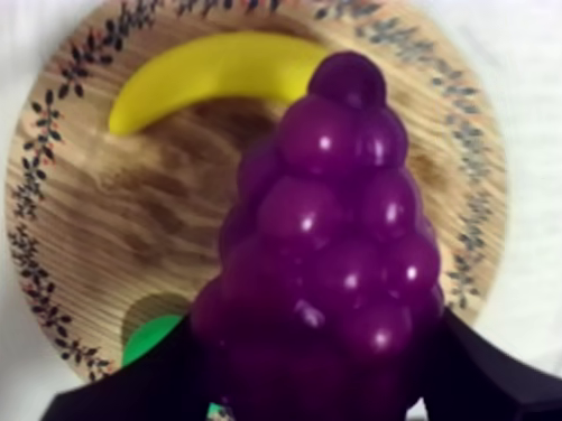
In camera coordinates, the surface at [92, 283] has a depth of 262 mm.
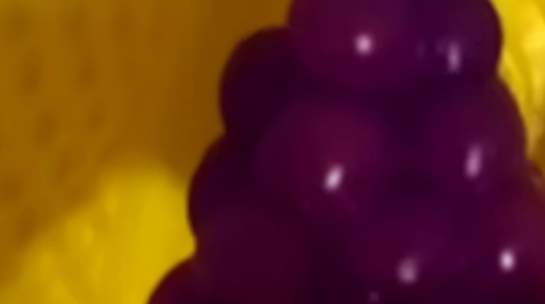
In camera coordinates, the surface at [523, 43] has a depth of 223 mm.
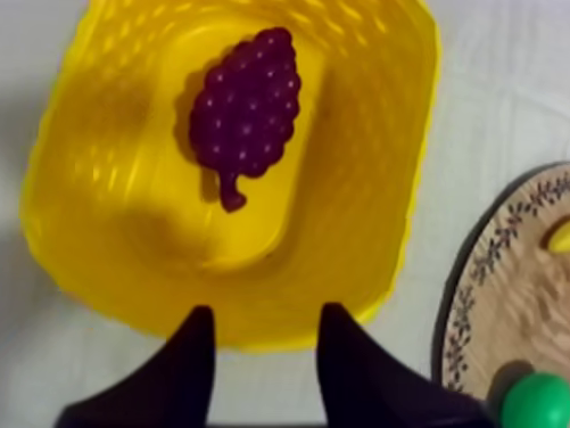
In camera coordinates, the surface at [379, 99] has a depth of 275 mm.
